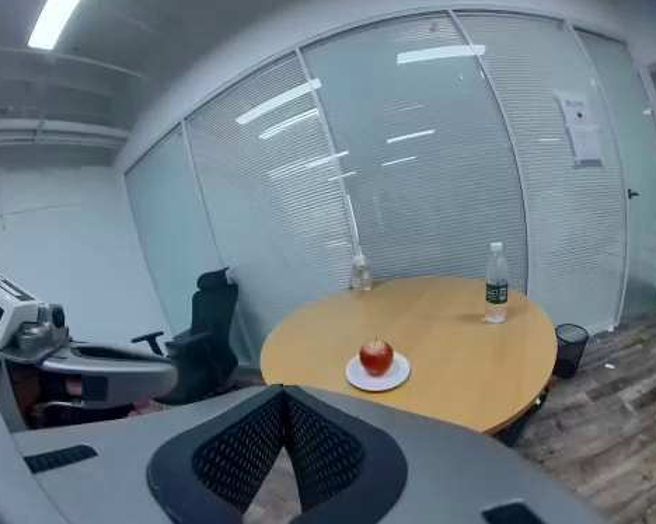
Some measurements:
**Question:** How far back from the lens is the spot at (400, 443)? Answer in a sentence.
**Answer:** From the lens, the spot at (400, 443) is about 0.052 metres away.

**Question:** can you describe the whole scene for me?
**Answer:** it's an office-like room with a round wooden table holding a red apple on a white plate, a clear bottle with a green label and another clear bottle near the far edge. behind it are glass partitions with blinds, with a black office chair to the left and a dark waste bin on the wood-look floor to the right. parts of grey and black robotic equipment show in the foreground and at the left.

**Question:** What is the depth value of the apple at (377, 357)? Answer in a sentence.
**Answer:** Along the camera's viewing axis, the apple at (377, 357) is 0.435 metres out.

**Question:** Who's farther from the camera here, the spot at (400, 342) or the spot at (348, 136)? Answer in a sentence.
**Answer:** Seen from the camera, of the spot at (400, 342) and the spot at (348, 136) the further one is the spot at (348, 136).

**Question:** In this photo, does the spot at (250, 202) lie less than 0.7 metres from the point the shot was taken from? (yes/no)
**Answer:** no

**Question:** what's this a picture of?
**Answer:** a robot's view of a round wooden table with an apple on a plate and a couple of bottles, in a room with glass partitions.

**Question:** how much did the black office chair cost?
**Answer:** can't tell its price from a photo.

